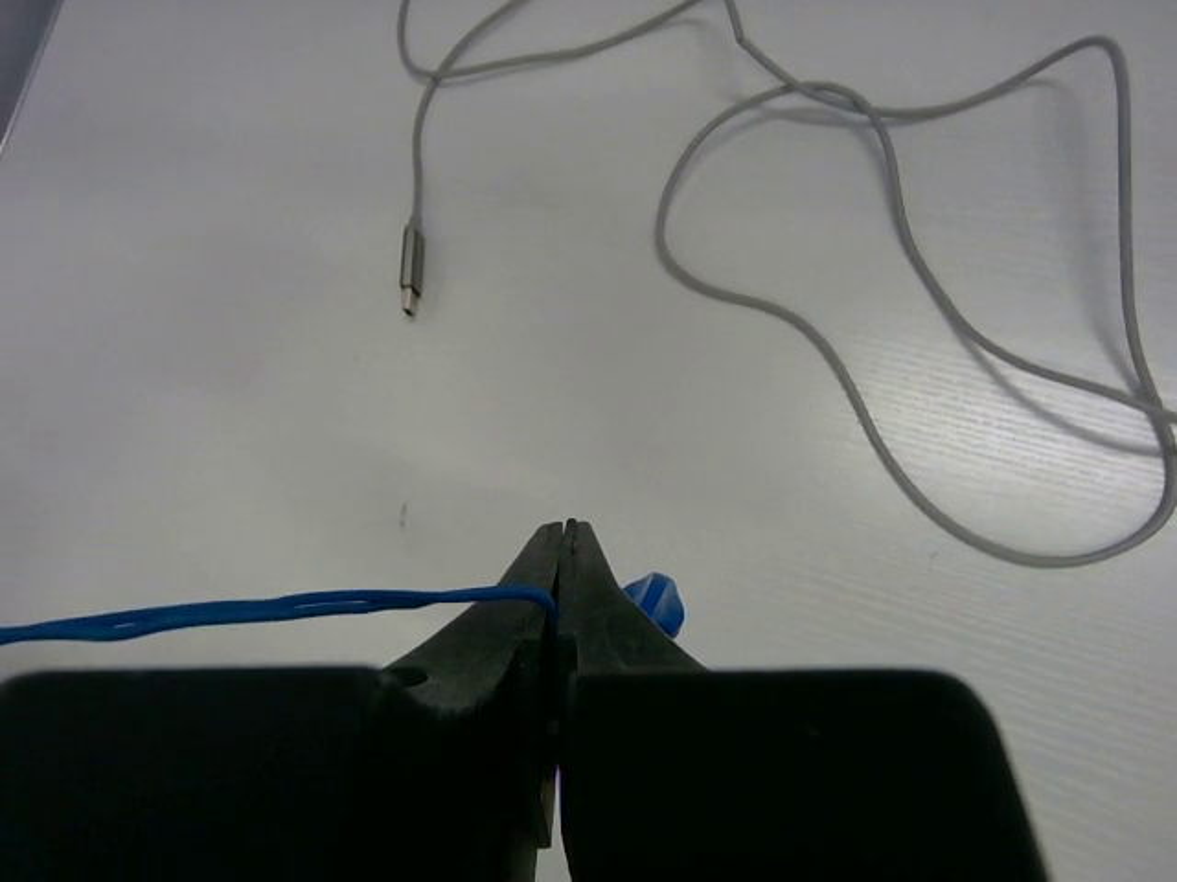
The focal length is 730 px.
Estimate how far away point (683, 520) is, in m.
0.33
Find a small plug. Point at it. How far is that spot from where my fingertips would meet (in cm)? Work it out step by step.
Where the fingertips would meet: at (566, 540), depth ~ 14.9 cm
Small plug: at (414, 239), depth ~ 38.7 cm
Ahead = object depth - fingertip depth = 38.7 - 14.9 = 23.8 cm
Right of the fingertips ~ -8.9 cm
Down from the fingertips ~ -12.9 cm
Total distance = sqrt(ahead**2 + right**2 + down**2) = sqrt(23.8**2 + (-8.9)**2 + (-12.9)**2) = 28.5 cm
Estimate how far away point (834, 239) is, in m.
0.33
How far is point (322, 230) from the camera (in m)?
0.43
